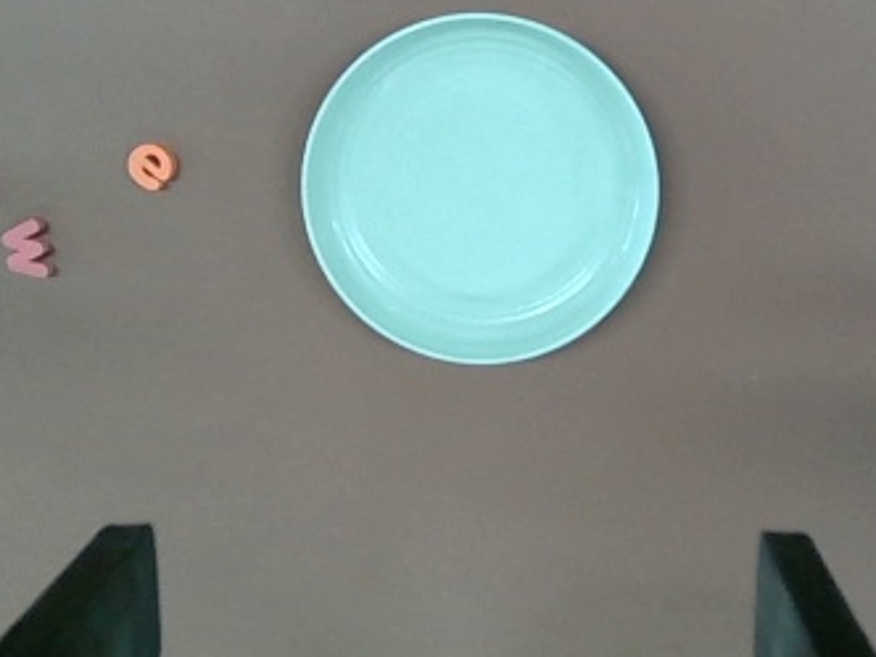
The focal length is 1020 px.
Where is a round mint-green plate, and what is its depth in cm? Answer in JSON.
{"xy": [478, 191], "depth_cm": 58.8}
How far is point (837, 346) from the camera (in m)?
0.602
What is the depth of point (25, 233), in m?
0.604
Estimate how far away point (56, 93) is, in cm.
59.1
